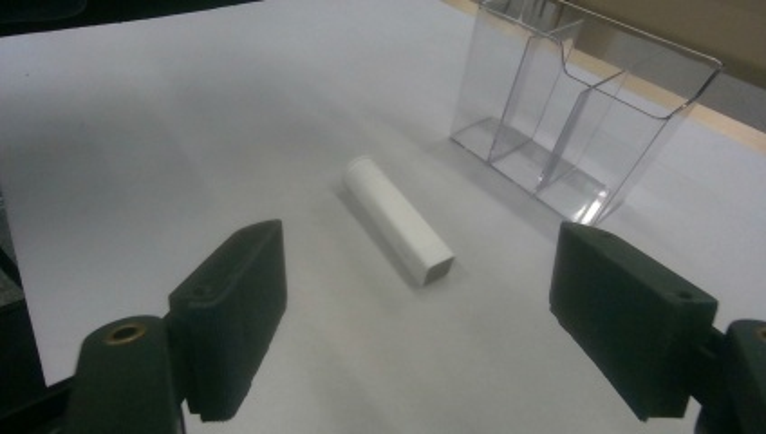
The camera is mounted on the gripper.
**Question:** Give the true size of the eraser along its longest axis. Measure in cm.
**Answer:** Best guess, 9.0 centimeters.

